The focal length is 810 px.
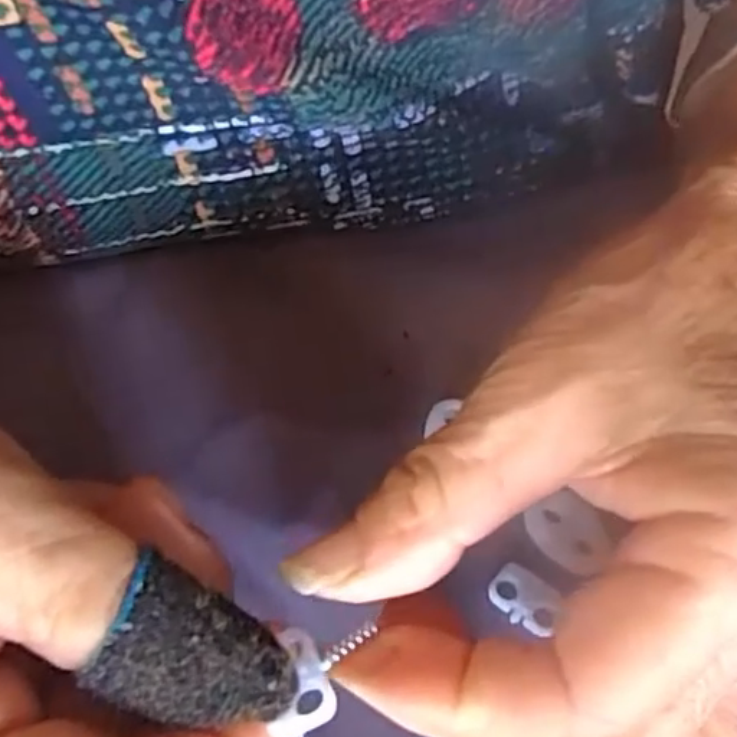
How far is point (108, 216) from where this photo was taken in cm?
21.8

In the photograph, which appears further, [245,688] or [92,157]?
[92,157]

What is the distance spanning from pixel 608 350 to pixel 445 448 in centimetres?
3.3

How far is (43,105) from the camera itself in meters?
0.190

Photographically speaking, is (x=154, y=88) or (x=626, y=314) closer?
(x=626, y=314)

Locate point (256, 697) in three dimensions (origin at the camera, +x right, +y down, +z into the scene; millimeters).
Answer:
(-18, 53, 127)

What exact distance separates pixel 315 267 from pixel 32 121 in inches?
3.07

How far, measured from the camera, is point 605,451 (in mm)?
137

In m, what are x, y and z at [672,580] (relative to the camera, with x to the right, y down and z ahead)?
(0.046, 0.032, 0.118)

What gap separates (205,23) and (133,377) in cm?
9.2

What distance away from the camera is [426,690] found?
0.129 metres

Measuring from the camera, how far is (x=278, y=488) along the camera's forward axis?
0.199 m

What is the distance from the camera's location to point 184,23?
17.1 centimetres

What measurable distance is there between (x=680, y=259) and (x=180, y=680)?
110 millimetres

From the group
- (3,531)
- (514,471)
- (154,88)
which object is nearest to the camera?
(3,531)

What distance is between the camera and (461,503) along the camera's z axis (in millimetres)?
136

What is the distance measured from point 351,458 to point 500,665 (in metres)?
0.085

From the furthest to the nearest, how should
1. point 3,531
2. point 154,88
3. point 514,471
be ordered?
point 154,88 → point 514,471 → point 3,531

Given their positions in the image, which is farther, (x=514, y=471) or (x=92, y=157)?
(x=92, y=157)

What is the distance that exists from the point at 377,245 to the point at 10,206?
96 mm

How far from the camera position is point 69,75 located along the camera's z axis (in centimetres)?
18.4

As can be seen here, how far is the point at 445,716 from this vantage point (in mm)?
126

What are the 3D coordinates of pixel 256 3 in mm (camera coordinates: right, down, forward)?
(-23, -75, 178)
